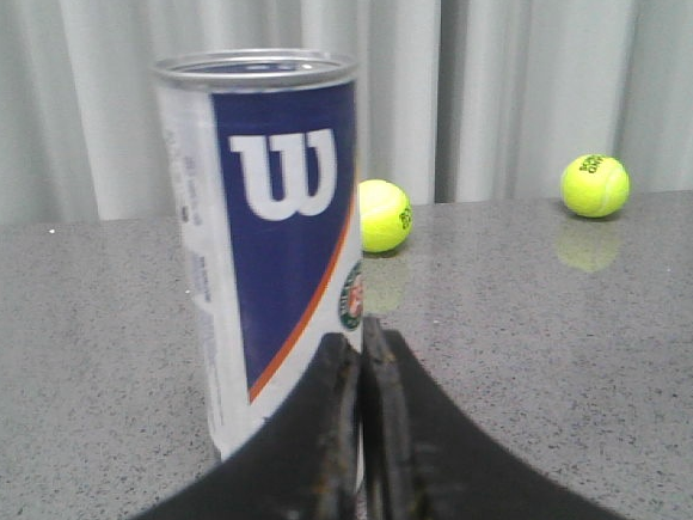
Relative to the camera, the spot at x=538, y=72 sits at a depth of 66 cm.
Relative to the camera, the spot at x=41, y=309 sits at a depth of 48 cm.
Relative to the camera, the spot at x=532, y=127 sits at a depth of 68 cm.
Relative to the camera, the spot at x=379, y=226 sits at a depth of 52 cm.
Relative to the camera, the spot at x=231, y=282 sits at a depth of 22 cm.
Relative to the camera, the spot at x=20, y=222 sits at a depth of 65 cm.
